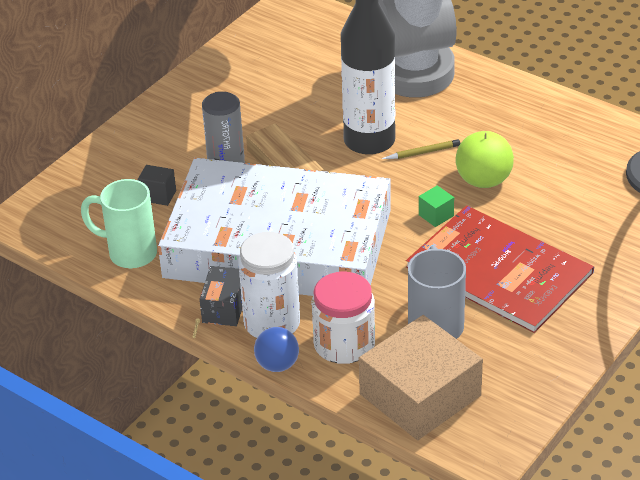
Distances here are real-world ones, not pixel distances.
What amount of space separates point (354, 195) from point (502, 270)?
0.23m

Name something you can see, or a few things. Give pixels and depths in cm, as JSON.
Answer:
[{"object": "jar", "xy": [269, 283], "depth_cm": 209.2}]

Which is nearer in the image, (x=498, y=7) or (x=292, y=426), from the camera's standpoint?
(x=292, y=426)

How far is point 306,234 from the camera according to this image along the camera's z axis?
87.73 inches

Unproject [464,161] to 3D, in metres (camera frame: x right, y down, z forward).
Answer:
(0.201, -0.109, 2.340)

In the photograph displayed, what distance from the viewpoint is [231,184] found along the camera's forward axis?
231.0 cm

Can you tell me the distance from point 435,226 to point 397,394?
37.1cm

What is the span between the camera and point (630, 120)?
248.1 centimetres

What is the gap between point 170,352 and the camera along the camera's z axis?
3.04 meters

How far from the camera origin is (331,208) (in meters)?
2.27

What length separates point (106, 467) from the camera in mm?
1768

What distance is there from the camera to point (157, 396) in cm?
305.7

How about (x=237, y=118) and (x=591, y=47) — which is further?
(x=591, y=47)

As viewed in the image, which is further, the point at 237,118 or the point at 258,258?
the point at 237,118

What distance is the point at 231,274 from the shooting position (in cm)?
219.7

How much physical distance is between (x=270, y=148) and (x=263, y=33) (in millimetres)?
331

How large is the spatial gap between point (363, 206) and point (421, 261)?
0.529 feet

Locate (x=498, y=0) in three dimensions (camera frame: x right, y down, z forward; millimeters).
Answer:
(423, -567, 3975)
